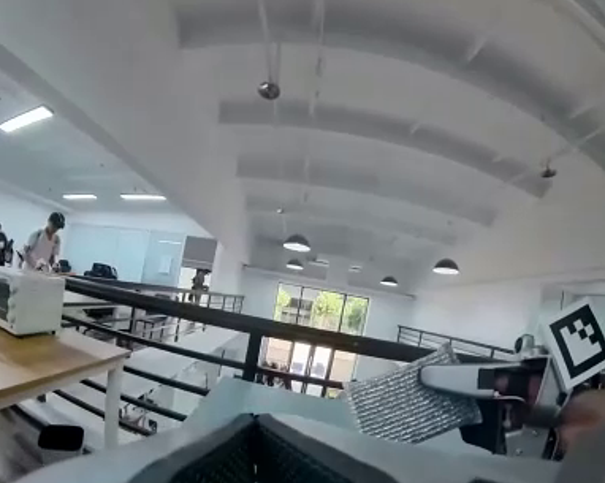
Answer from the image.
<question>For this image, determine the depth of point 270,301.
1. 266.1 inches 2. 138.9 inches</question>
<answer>1</answer>
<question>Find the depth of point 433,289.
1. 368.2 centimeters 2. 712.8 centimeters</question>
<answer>2</answer>
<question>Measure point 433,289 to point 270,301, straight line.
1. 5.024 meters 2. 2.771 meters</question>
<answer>1</answer>
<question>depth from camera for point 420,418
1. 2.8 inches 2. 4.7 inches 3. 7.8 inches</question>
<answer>3</answer>
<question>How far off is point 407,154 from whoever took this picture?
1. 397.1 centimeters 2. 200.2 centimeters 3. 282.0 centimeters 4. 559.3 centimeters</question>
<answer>1</answer>
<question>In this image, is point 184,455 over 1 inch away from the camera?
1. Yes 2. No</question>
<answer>1</answer>
